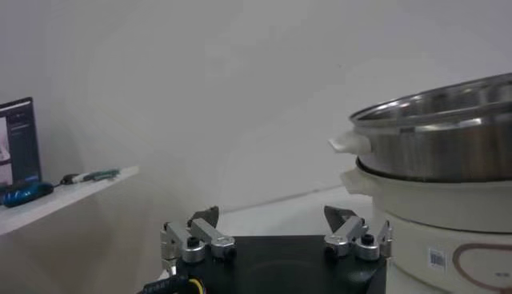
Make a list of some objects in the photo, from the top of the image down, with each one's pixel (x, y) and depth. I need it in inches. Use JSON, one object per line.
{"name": "stainless steel steamer pot", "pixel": [461, 133], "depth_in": 9.8}
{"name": "computer monitor", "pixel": [19, 159], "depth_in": 27.8}
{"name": "white electric cooker", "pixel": [435, 164], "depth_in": 10.7}
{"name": "blue computer mouse", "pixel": [31, 192], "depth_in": 20.3}

